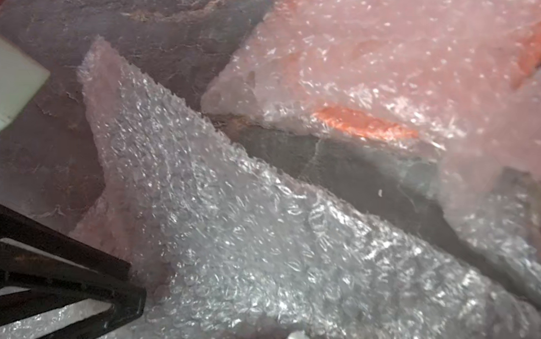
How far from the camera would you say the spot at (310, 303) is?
156 millimeters

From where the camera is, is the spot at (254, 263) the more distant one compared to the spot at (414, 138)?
yes

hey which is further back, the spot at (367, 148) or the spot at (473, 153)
the spot at (367, 148)

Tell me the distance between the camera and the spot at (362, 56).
169 millimeters

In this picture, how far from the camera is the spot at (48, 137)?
346 millimeters

